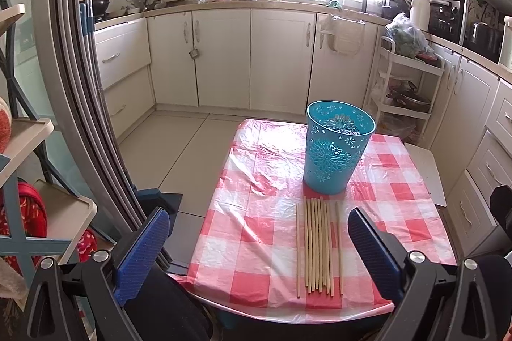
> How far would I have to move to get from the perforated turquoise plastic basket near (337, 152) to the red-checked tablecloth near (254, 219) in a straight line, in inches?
Approx. 7.4 inches.
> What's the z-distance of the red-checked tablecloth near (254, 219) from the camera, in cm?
Approx. 38.5 centimetres.
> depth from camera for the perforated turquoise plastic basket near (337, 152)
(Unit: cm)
Approx. 36.6 centimetres.
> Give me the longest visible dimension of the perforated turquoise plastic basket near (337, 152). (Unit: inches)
Approx. 7.6 inches.
